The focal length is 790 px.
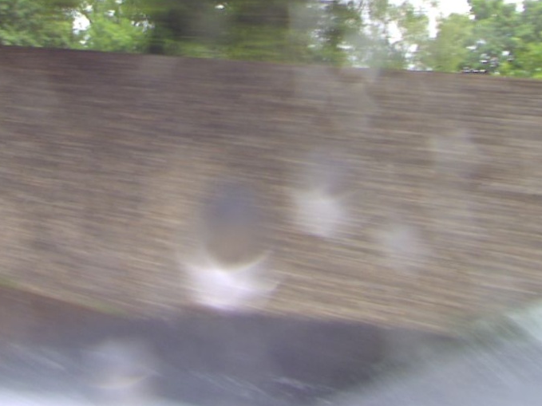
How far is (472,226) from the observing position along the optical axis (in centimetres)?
562

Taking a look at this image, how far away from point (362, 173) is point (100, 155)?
2263mm

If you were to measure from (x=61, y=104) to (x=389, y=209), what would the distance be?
2.99 m

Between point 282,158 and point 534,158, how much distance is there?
1.71m

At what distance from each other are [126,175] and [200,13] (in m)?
2.85

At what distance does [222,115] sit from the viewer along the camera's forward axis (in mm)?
6321

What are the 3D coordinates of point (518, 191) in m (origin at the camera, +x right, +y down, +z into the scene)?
(1.59, -0.09, 5.57)

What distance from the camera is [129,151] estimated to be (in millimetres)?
6568

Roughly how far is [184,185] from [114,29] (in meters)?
47.5

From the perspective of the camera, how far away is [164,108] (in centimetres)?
652

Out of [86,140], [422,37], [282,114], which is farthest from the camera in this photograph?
[422,37]

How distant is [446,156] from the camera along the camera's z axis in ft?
18.8

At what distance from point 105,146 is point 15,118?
1.02 meters

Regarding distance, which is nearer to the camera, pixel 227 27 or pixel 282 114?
pixel 282 114

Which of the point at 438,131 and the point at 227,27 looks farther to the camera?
the point at 227,27

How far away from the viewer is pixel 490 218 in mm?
5591

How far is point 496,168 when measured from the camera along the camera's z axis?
5.64 m

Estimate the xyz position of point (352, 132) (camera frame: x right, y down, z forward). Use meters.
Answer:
(0.57, -0.51, 5.95)

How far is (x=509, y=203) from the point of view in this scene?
5574mm

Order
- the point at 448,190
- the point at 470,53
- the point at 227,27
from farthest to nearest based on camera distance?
the point at 470,53, the point at 227,27, the point at 448,190

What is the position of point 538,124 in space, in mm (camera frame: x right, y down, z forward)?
(1722, -512, 5544)

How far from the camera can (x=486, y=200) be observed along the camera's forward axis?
562 cm

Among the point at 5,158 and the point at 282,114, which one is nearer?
the point at 282,114
